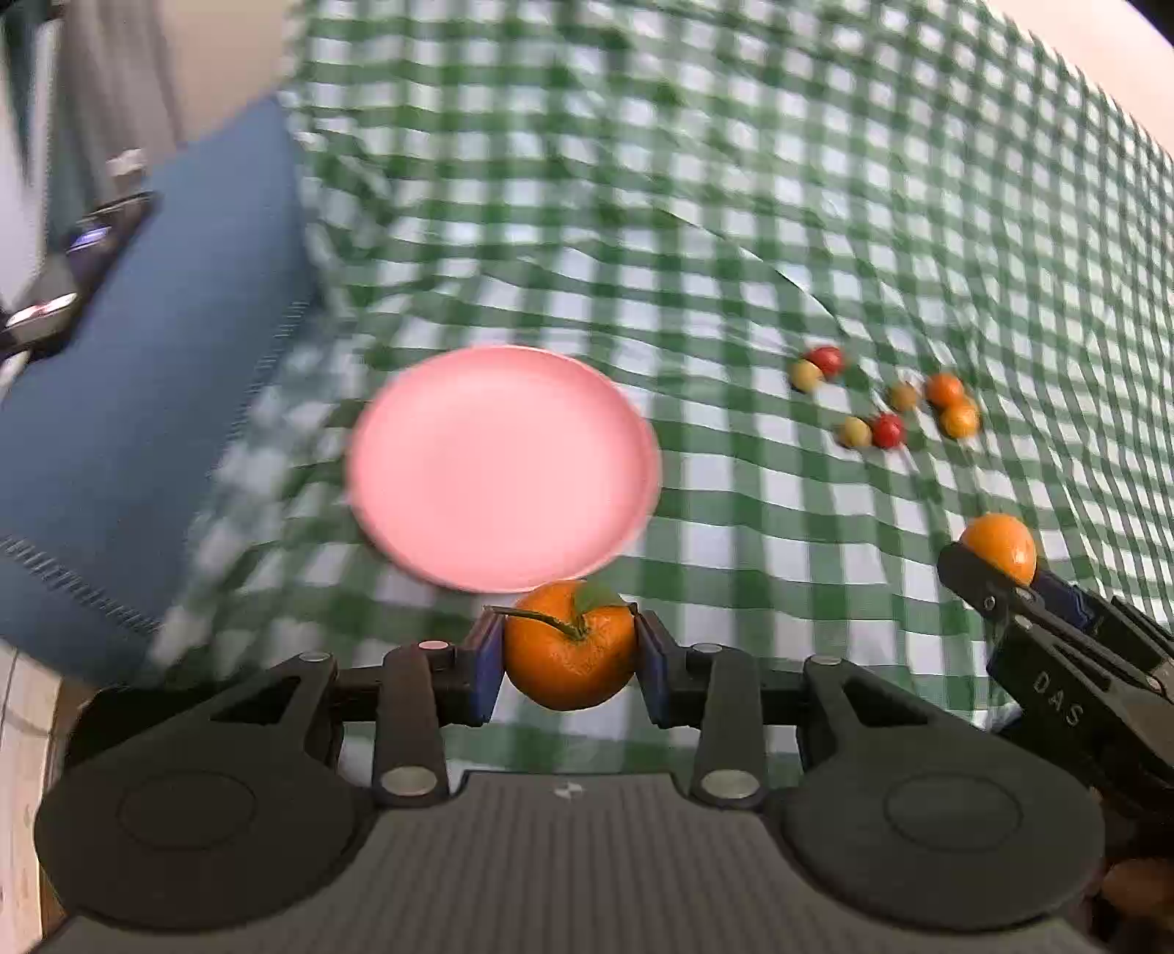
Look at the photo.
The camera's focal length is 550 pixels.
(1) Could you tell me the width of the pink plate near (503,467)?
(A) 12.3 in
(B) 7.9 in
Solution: B
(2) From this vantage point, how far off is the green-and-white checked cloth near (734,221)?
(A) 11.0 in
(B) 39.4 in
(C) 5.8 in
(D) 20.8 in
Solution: D
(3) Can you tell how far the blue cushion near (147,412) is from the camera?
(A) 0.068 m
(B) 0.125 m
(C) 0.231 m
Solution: C
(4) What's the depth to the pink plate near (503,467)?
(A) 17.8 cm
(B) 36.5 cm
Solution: B
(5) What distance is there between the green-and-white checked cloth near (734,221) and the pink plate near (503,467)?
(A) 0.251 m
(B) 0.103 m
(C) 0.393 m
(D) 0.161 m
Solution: C
